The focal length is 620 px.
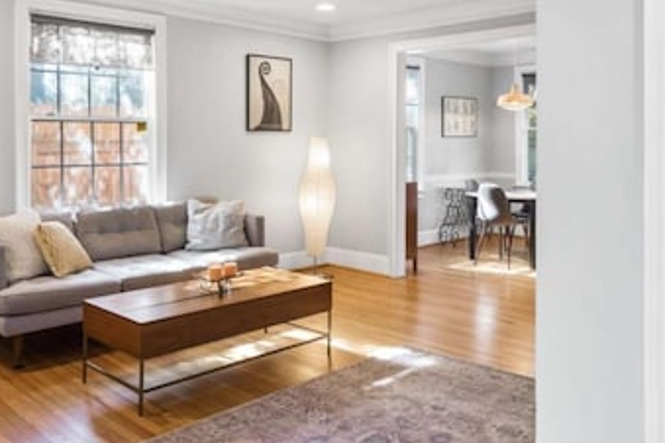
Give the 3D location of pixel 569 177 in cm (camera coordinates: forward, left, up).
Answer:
(114, -45, 8)

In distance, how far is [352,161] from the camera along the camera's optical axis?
616 centimetres

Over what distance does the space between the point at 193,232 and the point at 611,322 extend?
4149 millimetres

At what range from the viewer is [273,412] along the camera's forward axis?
10.0 feet

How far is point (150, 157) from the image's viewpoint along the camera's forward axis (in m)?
5.13

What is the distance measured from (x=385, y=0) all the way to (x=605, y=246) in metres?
4.33

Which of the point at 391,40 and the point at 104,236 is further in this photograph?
the point at 391,40

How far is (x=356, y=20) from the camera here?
584 cm

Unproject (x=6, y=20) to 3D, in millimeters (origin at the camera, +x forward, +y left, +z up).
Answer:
(4266, 2220, 1387)

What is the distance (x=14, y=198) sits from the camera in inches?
175

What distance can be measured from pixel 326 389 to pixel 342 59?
149 inches

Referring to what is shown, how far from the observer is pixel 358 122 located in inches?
239

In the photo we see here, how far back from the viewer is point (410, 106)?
734cm

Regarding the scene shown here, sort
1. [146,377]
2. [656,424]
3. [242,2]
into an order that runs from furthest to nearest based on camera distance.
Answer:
[242,2], [146,377], [656,424]

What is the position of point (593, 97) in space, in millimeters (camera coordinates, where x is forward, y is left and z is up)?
(1084, -475, 227)

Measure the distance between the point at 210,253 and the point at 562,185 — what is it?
387cm

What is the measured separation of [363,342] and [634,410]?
3036 mm

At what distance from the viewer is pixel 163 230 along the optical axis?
4909mm

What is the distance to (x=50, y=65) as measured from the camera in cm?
453

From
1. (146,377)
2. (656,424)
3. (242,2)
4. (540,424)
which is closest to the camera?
(656,424)

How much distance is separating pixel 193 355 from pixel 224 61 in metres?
2.77

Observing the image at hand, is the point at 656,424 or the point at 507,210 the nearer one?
the point at 656,424

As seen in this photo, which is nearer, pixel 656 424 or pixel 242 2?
pixel 656 424
